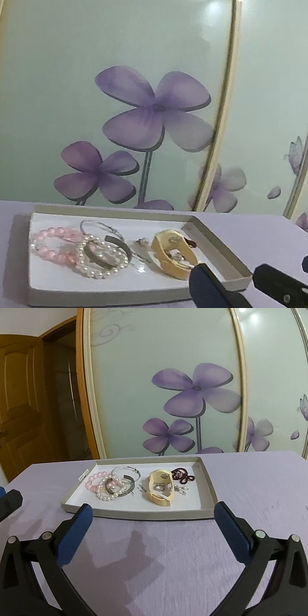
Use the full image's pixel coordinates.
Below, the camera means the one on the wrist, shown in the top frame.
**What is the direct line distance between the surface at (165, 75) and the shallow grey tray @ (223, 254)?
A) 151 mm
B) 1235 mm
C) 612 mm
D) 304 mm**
C

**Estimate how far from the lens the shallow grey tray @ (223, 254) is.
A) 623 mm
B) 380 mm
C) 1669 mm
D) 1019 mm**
B

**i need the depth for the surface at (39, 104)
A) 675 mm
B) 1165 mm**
A

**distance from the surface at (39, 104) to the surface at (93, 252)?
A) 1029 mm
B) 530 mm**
B

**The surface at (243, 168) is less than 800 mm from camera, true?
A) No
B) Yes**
A

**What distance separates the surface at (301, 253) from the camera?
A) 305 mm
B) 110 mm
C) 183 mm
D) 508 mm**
D

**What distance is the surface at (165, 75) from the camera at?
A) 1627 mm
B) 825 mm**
B

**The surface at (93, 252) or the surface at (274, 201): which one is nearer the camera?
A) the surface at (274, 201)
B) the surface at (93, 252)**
B

